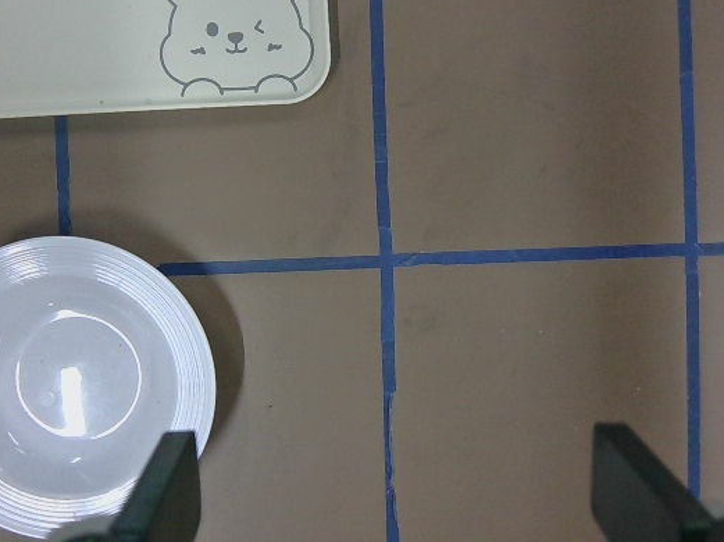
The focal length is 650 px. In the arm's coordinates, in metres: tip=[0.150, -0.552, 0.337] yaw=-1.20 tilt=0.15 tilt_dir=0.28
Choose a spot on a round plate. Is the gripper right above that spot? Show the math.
Round plate: pixel (60, 353)
Going straight down, the gripper lands at: (355, 299)
Gap right in the image ≈ -0.225 m
Gap up in the image ≈ -0.034 m
Image right, in the arm's axes = (cos(yaw), sin(yaw)) = (cos(-1.20), sin(-1.20)) = (0.362, -0.932)
Image up, in the arm's axes = (-sin(yaw), cos(yaw)) = (0.932, 0.362)
Move = gap right × image right + gap up × image up = -0.225 × (0.362, -0.932) + (-0.034) × (0.932, 0.362) = (-0.113, 0.197) m
Target = tip + move = (0.150, -0.552) + (-0.113, 0.197) = (0.037, -0.355) m
Distance to move = √((-0.113)² + 0.197²) = 0.227 m
Lined up (within 0.02 m)? 0.227 ≥ 0.02, so no
